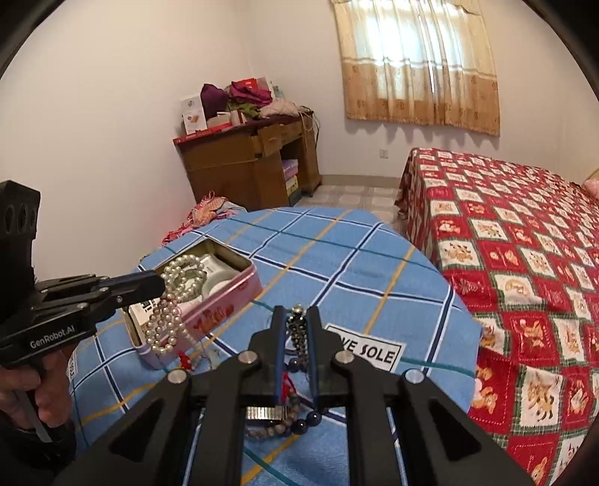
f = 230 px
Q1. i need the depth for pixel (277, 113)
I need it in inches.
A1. 54.8 in

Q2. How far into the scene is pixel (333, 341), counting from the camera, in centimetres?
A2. 9.1 cm

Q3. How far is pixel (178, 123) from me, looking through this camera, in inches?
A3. 48.2 in

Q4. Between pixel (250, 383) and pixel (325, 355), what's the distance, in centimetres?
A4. 3.0 cm

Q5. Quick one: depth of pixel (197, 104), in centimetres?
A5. 111.4 cm

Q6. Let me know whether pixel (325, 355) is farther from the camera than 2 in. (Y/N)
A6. Y

